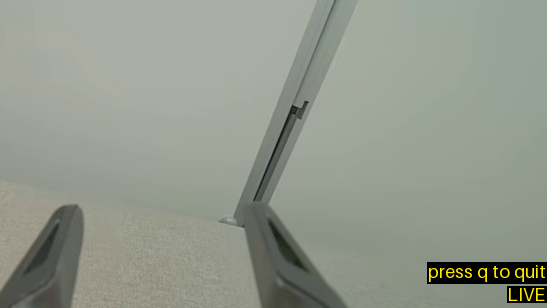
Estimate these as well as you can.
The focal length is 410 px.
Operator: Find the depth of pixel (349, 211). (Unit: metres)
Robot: 0.905
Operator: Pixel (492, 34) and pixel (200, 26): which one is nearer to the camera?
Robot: pixel (200, 26)
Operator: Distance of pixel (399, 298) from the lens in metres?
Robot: 0.481
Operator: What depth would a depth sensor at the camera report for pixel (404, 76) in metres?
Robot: 0.825
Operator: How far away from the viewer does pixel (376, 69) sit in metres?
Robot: 0.805
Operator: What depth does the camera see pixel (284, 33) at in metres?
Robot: 0.719
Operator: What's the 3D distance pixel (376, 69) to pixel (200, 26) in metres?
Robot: 0.331
